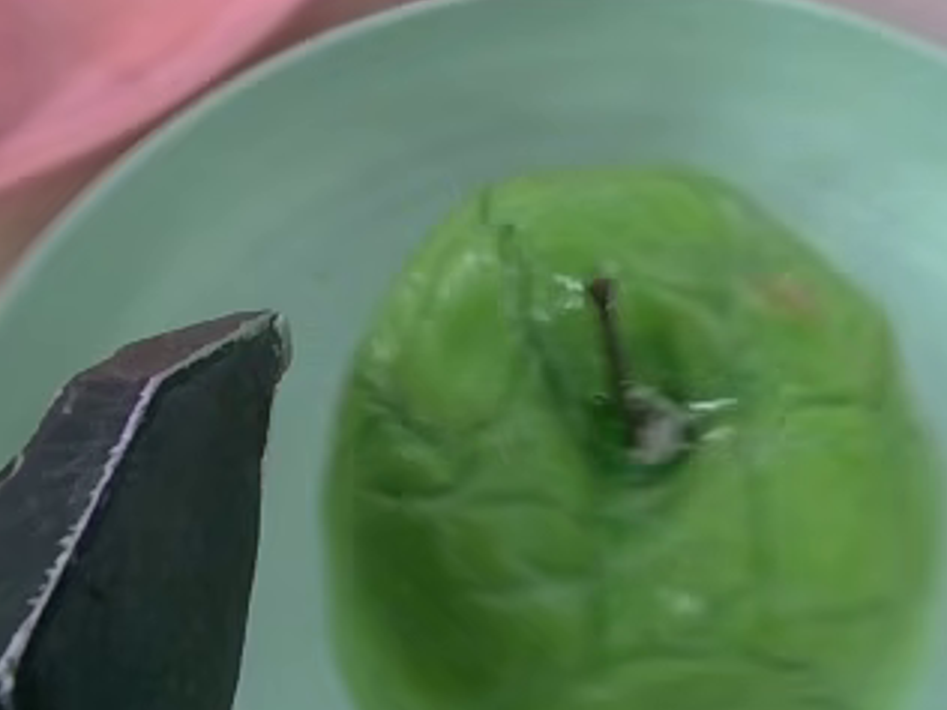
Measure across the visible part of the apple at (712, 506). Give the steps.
Physical size: about 5.7 cm
Endpoints: (325, 506), (939, 506)
Size in pixels = 939 - 325 = 614 px
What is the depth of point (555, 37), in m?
0.189
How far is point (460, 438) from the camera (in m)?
0.103
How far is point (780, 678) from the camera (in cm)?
9.7
